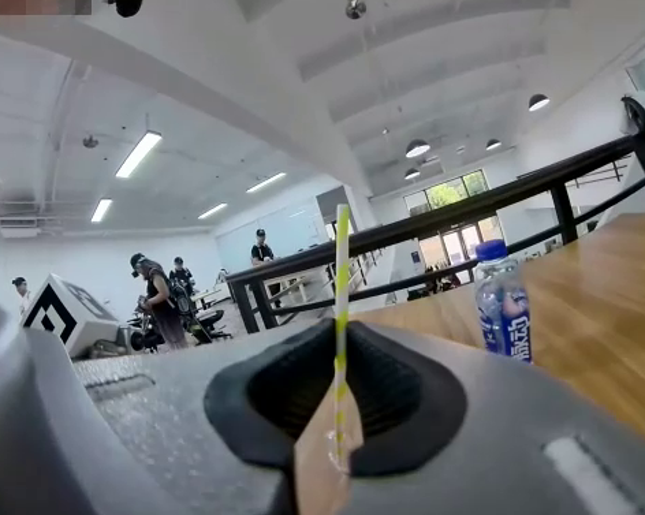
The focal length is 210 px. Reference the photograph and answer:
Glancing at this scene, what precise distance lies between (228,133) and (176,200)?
10.188 feet

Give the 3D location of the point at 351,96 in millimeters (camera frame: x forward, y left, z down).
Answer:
(3308, -556, -3178)

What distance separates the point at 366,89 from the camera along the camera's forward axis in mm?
3168

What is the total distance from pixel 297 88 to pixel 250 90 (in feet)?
5.242

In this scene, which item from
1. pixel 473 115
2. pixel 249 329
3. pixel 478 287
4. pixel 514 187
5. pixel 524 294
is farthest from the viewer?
pixel 473 115

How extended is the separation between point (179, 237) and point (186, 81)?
6.030m

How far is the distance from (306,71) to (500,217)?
24.323 feet

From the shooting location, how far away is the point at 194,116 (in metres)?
2.703

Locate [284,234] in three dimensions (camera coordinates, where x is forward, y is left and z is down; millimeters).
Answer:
(5696, 1048, -630)

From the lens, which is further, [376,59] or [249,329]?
[376,59]

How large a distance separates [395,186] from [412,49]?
13.470 feet

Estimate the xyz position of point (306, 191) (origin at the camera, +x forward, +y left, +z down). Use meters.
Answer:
(5.445, 0.444, -1.780)

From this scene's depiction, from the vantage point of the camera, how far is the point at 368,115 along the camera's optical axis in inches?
155.94

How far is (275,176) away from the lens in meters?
5.078

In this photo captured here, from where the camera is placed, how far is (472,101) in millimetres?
3741

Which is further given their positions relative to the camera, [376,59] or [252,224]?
[252,224]

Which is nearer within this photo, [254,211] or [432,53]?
[432,53]

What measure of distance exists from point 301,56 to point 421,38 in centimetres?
207.4

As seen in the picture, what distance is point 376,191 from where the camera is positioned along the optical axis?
20.376 ft

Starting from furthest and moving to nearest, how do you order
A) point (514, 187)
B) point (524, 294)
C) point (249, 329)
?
point (249, 329) → point (514, 187) → point (524, 294)

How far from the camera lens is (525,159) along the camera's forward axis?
13.914 ft

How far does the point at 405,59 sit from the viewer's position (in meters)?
2.472

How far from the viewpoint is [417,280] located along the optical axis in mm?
775
